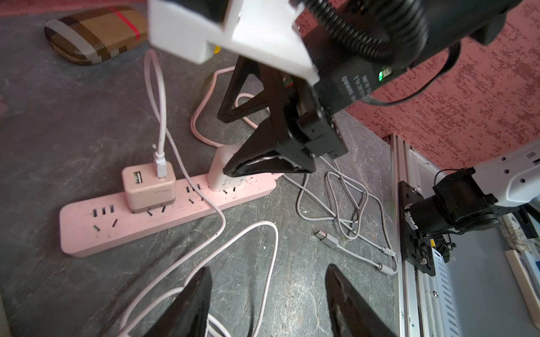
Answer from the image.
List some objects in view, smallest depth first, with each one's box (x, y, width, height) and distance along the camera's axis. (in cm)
pink power strip: [60, 173, 216, 85], 17.2 cm
brown plaid case: [44, 6, 104, 59], 27.8 cm
white USB cable: [190, 67, 208, 208], 33.4 cm

